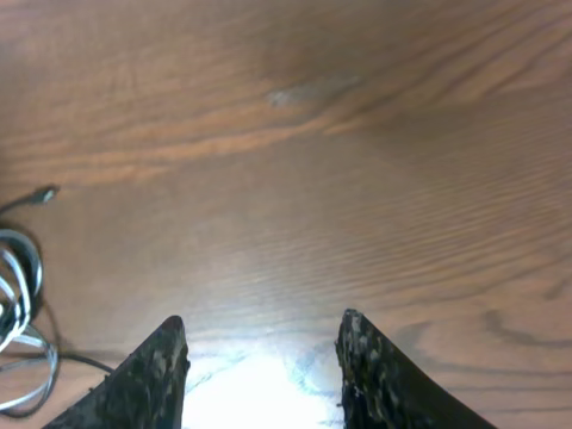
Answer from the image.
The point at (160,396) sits 0.078 meters from the camera.
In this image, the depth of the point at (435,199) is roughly 0.348 meters.
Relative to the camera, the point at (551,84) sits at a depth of 0.352 meters.
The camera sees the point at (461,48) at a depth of 0.358 meters.
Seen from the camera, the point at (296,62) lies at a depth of 0.363 meters.
